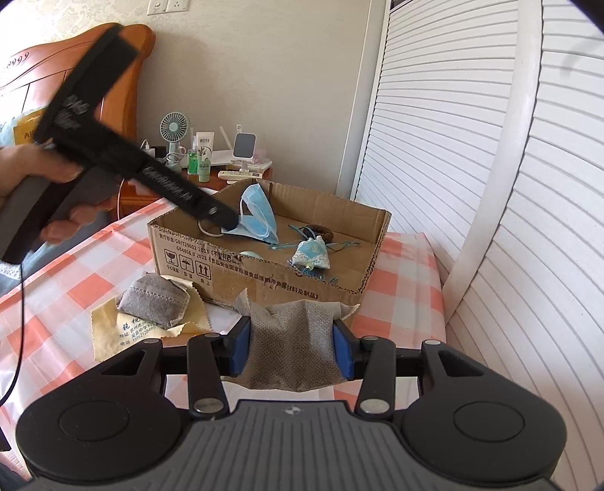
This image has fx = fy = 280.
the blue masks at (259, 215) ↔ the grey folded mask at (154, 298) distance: 19 centimetres.
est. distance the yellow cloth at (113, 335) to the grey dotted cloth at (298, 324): 23 centimetres.
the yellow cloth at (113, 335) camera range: 25 centimetres.
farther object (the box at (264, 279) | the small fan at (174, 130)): The small fan.
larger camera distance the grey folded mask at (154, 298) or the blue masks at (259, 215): The blue masks.
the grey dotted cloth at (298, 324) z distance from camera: 14 centimetres.
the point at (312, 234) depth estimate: 43 centimetres.
